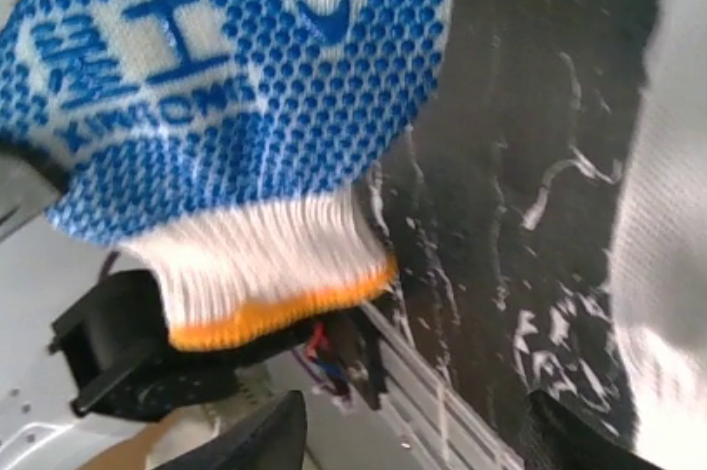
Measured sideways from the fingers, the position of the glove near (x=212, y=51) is 4.4 cm to the left.
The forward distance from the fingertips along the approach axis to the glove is 5.9 cm.
